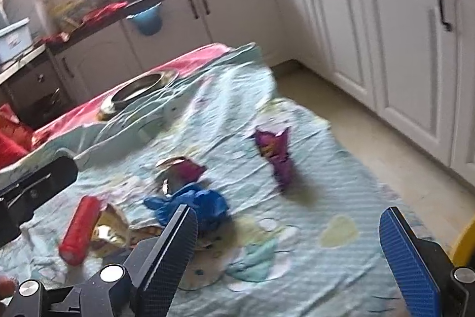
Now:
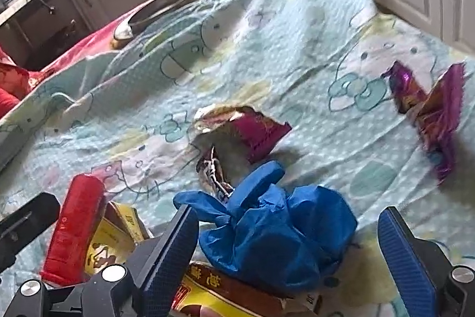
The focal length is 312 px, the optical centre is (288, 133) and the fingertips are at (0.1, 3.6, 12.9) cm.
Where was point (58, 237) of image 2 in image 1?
[73, 226]
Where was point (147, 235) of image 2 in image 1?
[129, 221]
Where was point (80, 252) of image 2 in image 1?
[88, 233]
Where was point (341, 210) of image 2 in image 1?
[220, 201]
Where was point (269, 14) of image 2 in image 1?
[208, 100]
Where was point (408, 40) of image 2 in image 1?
[286, 115]
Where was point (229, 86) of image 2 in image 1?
[178, 148]
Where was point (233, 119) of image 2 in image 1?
[176, 163]
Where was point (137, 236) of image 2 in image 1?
[125, 222]
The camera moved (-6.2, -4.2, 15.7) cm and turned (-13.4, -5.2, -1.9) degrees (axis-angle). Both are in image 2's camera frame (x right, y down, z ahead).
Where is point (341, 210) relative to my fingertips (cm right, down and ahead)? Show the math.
Same point in image 1: (220, 201)
Lens distortion: small
With the camera's turn undone = (220, 201) rotated by (13.4, 5.2, 1.9) degrees = (249, 125)
Parallax in x = 249 - 341 = -92 px
Pixels from centre = 249 - 288 = -39 px
Depth = (focal length * move right - pixels from centre * move ahead) / parallax = (312 * (-6.2) - (-39) * 15.7) / (-92) = (-1934.4 - (-612.3)) / (-92) = -1322.1 / (-92) = 14.4 cm
Right of the camera = (x - centre x) * depth / focal length = (341 - 288) * 14.4 / 312 = 2.4 cm
Down from the camera = (y - centre y) * depth / focal length = (210 - 133) * 14.4 / 312 = 3.6 cm
From the fingertips = (right, down, depth) - fingertips = (2.4, 3.6, 14.4) - (0.1, 3.6, 12.9) = (2.3, 0.0, 1.5) cm
Between the fingers? maybe
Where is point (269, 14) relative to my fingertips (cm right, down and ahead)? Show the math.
Same point in image 1: (208, 100)
Lens distortion: too large to triangulate
Depth by eye ~ 32.3 cm
Right of the camera ~ -2.0 cm
Down from the camera ~ -13.0 cm
From the fingertips = (right, down, depth) - fingertips = (-2.0, -13.0, 32.3) - (0.1, 3.6, 12.9) = (-2.1, -16.6, 19.4) cm
Between the fingers? no
